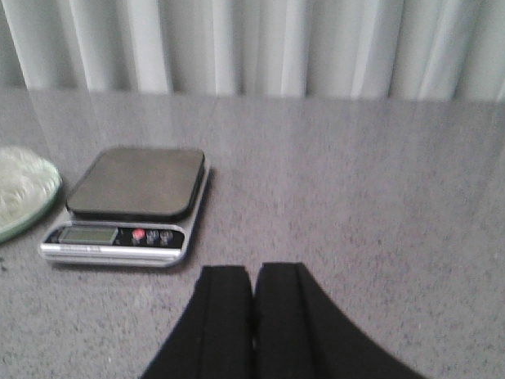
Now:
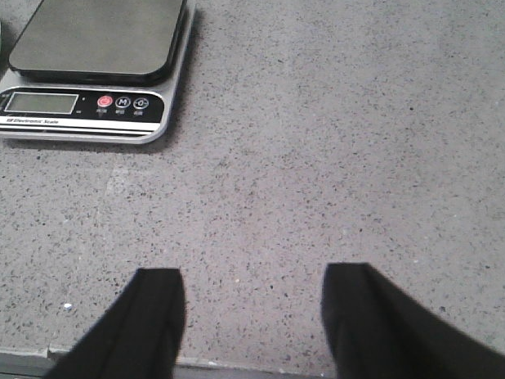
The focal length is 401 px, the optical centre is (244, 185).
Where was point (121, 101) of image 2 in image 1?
[151, 233]
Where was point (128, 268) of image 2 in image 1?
hidden
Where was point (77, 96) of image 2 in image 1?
[116, 229]
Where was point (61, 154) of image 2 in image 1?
[99, 275]
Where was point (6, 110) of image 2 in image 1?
[60, 239]
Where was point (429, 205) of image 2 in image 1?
[398, 317]
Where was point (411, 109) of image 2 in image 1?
[379, 242]
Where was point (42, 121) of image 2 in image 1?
[88, 248]
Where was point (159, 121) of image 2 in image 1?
[180, 249]
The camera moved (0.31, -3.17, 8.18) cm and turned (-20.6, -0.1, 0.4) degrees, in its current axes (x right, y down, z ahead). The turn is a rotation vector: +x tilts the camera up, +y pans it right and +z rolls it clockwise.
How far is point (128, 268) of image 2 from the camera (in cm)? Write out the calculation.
Match in image 1: hidden, so can't triangulate
Depth ≈ 26.5 cm
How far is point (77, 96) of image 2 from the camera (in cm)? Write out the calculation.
Match in image 1: (116, 229)
Lens distortion: small
With the camera's turn undone = (116, 229) rotated by (20.6, 0.1, -0.4) degrees = (113, 83)
Parallax in x = 113 - 77 = 36 px
Pixels from centre = 113 - 244 = -131 px
Depth = (focal length * move right - pixels from centre * move ahead) / parallax = (401 * 0.31 - (-131) * 8.18) / 36 = (124.31 - (-1071.58)) / 36 = 1195.89 / 36 = 33.2 cm
